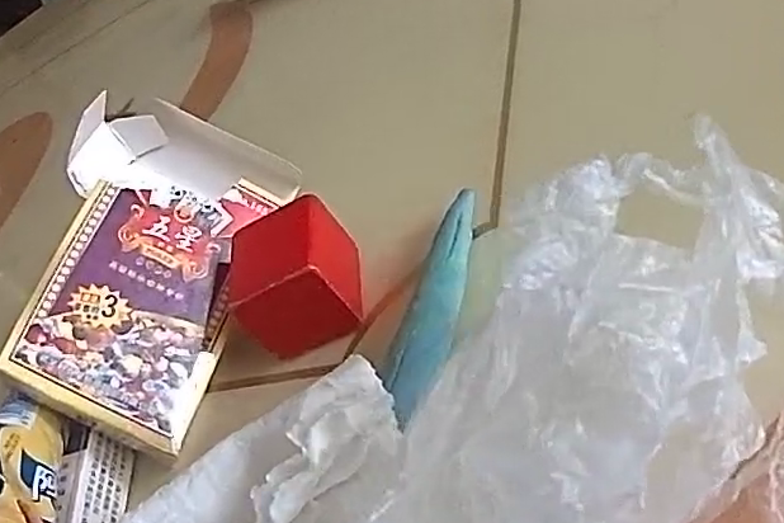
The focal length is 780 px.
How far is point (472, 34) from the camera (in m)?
0.282
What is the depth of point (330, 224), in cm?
21.6
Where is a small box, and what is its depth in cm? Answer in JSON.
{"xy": [297, 278], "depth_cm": 20.0}
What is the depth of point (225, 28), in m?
0.395
